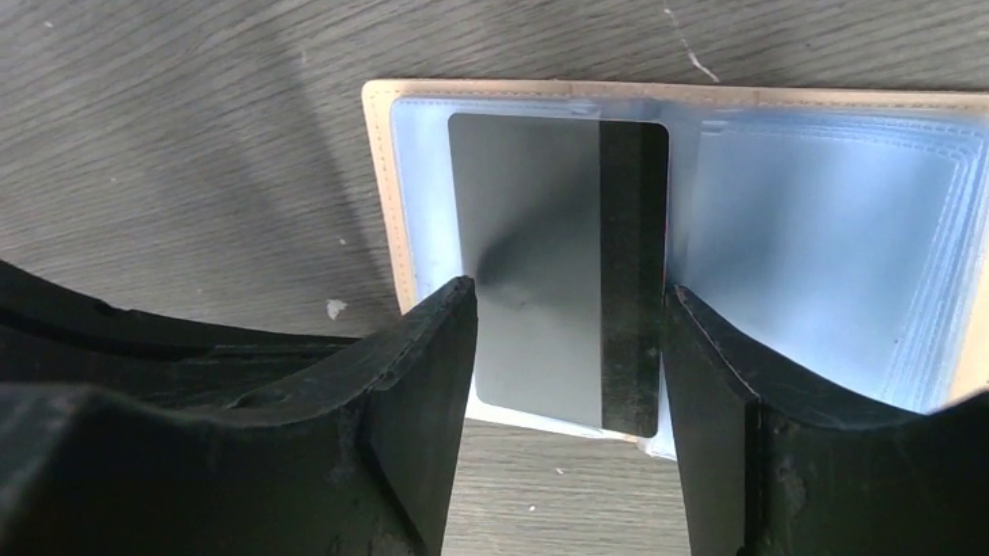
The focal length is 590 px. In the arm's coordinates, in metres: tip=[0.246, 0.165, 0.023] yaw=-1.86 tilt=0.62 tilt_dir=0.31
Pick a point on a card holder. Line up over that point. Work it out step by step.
Card holder: pixel (864, 202)
Where the gripper would land: (579, 284)
Offset right in the picture ≈ 0.065 m
Offset up in the picture ≈ 0.031 m
Picture right, in the arm's axes = (cos(yaw), sin(yaw)) = (cos(-1.86), sin(-1.86)) = (-0.285, -0.958)
Picture up, in the arm's axes = (-sin(yaw), cos(yaw)) = (0.958, -0.285)
Move = offset right · picture right + offset up · picture up = 0.065 · (-0.285, -0.958) + 0.031 · (0.958, -0.285) = (0.011, -0.071) m
Target = tip + move = (0.246, 0.165) + (0.011, -0.071) = (0.257, 0.094) m
Distance to move = √(0.011² + (-0.071)²) = 0.072 m
Lined up already (within 0.02 m)? 0.072 ≥ 0.02, so no
